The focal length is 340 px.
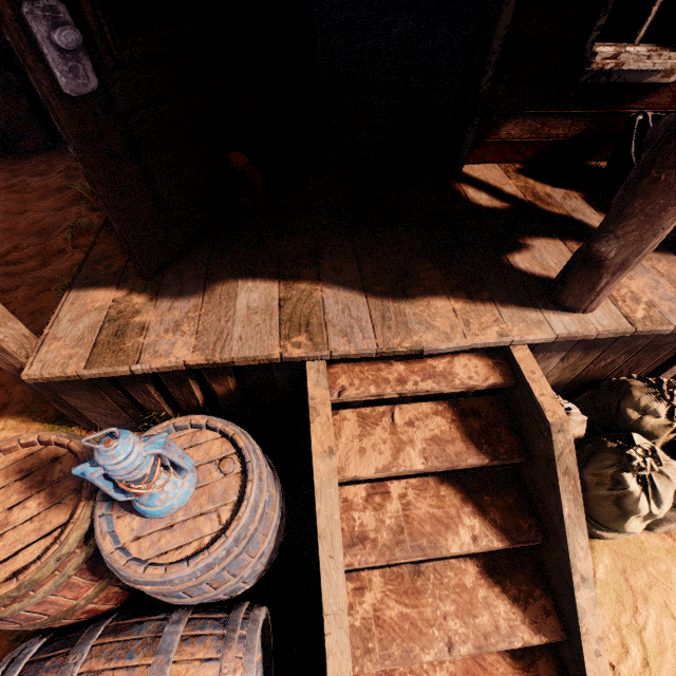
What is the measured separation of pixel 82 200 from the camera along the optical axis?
4.27 metres

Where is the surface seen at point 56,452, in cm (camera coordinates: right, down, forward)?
(-118, 48, 142)

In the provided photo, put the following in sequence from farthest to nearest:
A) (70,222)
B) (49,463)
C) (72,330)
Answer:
(70,222) > (72,330) > (49,463)

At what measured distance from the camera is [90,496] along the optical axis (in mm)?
1284

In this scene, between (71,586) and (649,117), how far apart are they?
4.41 m

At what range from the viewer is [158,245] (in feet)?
6.59

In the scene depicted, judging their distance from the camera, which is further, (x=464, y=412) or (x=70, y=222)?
(x=70, y=222)

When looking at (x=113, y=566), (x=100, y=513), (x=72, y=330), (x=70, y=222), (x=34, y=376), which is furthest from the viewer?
(x=70, y=222)

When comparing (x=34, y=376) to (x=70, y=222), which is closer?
(x=34, y=376)

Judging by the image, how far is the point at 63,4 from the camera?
1.22 m

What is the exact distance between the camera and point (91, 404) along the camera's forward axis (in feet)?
6.69

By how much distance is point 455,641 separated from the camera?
5.20ft

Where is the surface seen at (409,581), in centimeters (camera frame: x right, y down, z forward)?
(36, 124, 172)

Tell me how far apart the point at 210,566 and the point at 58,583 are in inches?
21.8

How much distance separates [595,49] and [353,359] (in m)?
2.96

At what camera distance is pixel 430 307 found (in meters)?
1.96

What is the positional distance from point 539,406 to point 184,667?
1.88m

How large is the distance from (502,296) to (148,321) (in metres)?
2.04

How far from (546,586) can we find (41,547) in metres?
2.25

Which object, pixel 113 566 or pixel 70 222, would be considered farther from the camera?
pixel 70 222

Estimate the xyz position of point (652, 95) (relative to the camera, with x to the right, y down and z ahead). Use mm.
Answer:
(2600, -2006, 2797)

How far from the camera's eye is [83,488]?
1.30m

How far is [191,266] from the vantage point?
2.12m
